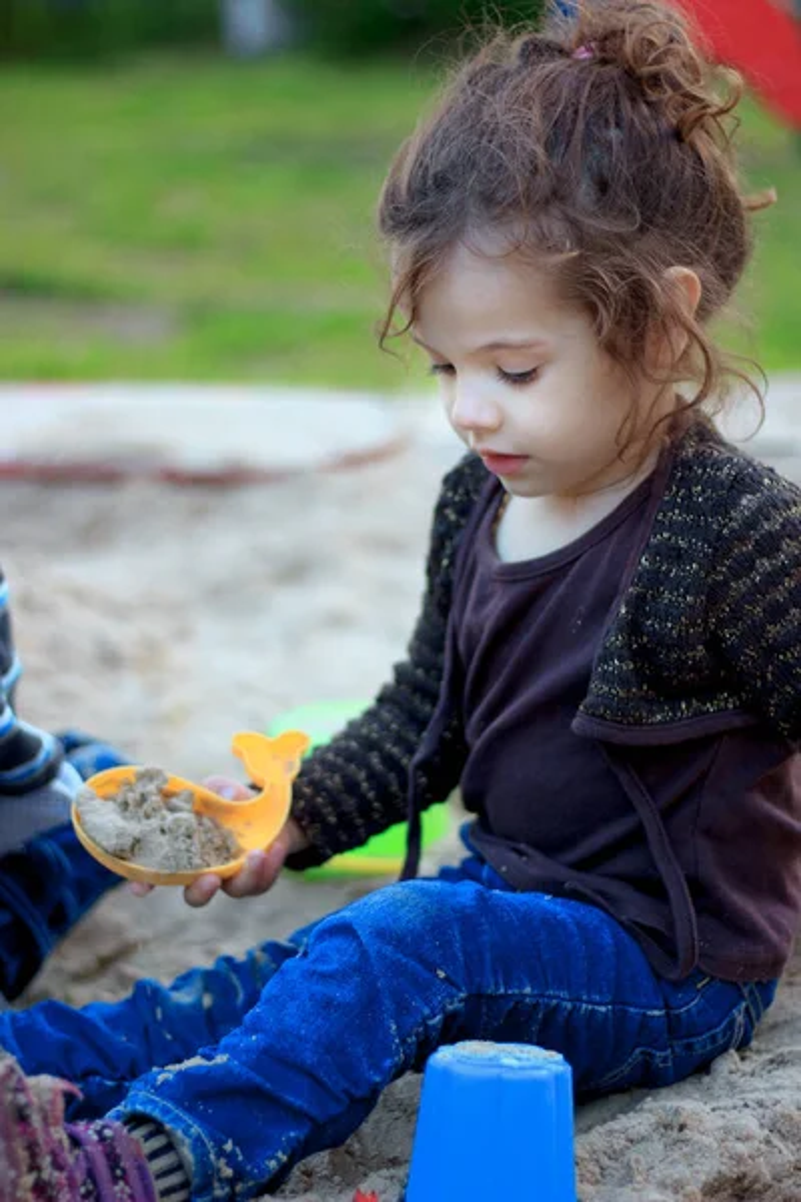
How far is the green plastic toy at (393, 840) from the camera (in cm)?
255.0
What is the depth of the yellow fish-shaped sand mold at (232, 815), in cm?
219.4
